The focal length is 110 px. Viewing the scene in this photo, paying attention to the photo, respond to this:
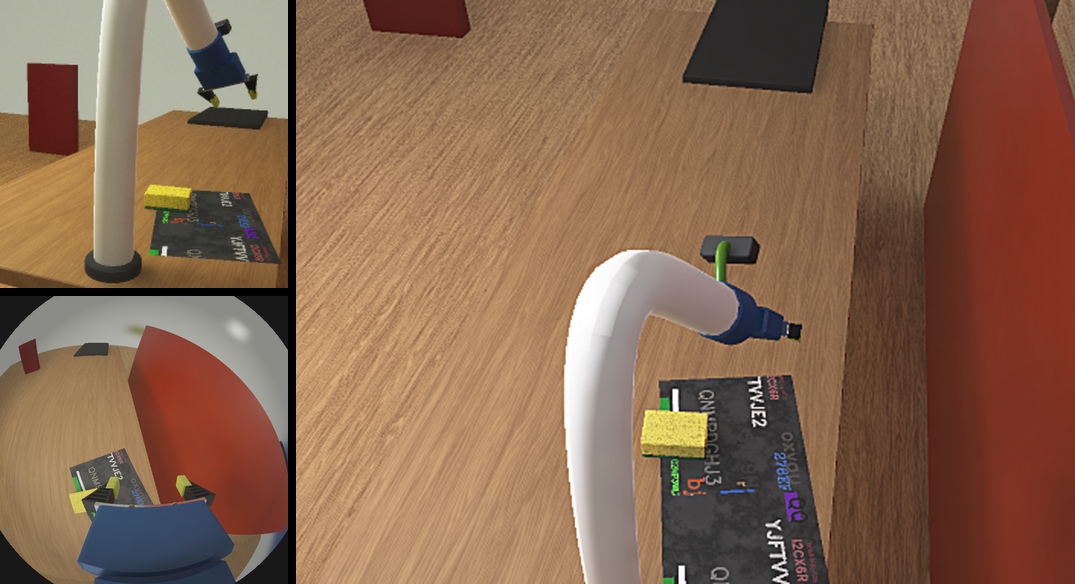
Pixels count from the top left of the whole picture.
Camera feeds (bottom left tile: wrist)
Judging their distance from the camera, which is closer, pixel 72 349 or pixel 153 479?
pixel 153 479

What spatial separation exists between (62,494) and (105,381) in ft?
2.022

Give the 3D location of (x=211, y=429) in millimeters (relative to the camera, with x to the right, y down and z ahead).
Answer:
(298, -44, 399)

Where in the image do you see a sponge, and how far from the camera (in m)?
[77, 501], 0.232 m

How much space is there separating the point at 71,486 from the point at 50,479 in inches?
3.49

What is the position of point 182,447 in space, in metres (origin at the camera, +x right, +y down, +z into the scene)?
(0.227, 0.044, 0.588)

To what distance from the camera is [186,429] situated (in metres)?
0.550

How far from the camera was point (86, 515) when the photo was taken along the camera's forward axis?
24.6 centimetres

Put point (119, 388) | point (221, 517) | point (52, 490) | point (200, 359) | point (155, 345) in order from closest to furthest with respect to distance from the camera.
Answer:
1. point (52, 490)
2. point (221, 517)
3. point (200, 359)
4. point (119, 388)
5. point (155, 345)

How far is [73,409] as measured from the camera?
40.1 centimetres

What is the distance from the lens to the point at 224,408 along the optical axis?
1.055ft

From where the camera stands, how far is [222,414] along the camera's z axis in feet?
1.109

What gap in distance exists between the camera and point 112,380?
1.872 ft

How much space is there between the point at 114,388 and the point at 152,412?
43.8cm

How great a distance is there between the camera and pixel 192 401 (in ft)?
1.578

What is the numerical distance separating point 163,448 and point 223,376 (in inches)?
24.03

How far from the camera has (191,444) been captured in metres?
0.522

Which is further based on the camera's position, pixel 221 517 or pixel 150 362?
pixel 150 362
